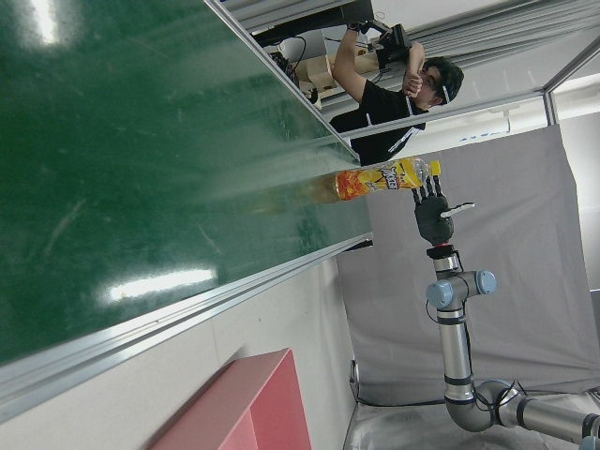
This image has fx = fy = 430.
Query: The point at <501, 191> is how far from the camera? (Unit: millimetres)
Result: Approx. 1623 millimetres.
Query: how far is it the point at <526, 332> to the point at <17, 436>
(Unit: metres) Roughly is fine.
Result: Approx. 1.67 metres.
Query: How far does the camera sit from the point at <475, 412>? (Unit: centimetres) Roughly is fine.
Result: Approx. 124 centimetres.
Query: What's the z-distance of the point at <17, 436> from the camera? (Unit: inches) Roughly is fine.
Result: Approx. 14 inches.
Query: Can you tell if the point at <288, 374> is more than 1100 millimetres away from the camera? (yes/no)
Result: No.
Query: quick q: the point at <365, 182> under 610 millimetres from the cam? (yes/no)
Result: No.
